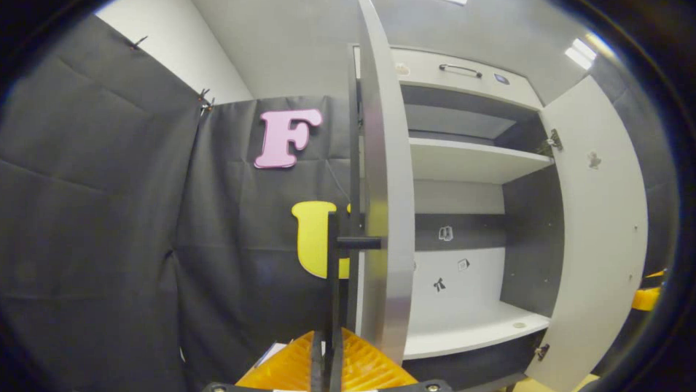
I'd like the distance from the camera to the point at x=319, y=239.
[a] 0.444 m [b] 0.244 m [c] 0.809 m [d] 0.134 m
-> [c] 0.809 m
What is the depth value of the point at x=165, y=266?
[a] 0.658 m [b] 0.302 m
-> [a] 0.658 m
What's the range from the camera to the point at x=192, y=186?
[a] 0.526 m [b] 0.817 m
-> [b] 0.817 m
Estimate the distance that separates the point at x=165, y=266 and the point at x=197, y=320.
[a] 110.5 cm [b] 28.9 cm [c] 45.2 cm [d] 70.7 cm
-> [b] 28.9 cm
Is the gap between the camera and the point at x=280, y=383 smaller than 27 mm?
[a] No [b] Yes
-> [a] No
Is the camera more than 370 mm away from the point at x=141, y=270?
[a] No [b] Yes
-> [b] Yes
